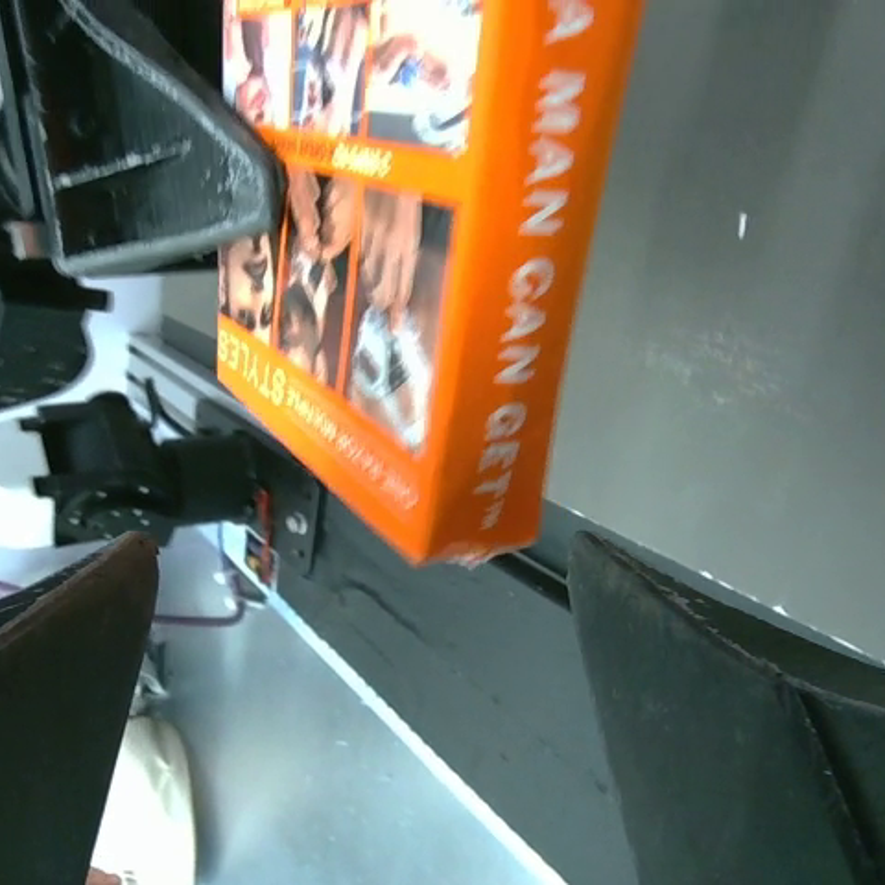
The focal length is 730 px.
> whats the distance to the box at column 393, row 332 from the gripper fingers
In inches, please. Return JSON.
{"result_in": 1.9}
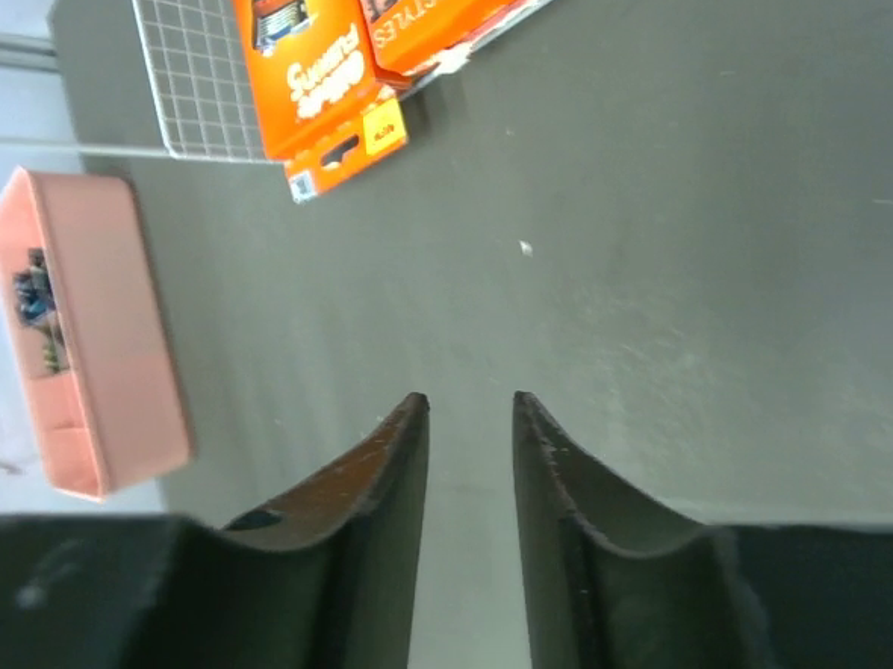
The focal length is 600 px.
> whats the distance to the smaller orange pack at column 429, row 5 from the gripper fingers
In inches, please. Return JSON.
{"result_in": 6.7}
